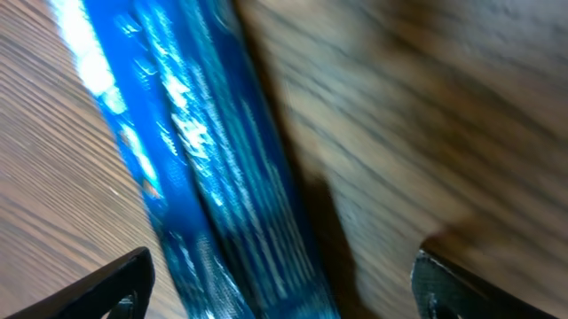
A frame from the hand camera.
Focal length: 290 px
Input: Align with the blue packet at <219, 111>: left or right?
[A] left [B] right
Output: [A] left
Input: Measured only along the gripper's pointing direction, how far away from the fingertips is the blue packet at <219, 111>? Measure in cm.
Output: 0.9cm
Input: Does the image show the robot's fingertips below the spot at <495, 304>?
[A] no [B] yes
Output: [A] no
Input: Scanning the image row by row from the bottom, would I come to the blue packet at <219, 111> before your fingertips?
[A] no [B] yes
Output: [A] no
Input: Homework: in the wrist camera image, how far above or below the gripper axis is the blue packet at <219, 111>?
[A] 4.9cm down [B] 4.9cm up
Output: [B] 4.9cm up
